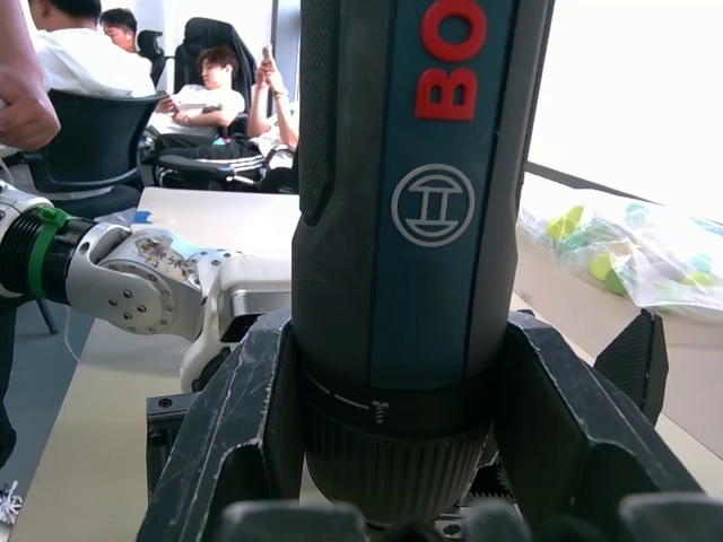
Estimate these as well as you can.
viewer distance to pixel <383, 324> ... 0.066 m
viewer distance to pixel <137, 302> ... 0.271 m
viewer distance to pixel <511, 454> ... 0.077 m
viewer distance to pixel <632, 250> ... 0.480 m
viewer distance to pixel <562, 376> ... 0.065 m
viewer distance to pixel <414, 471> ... 0.077 m
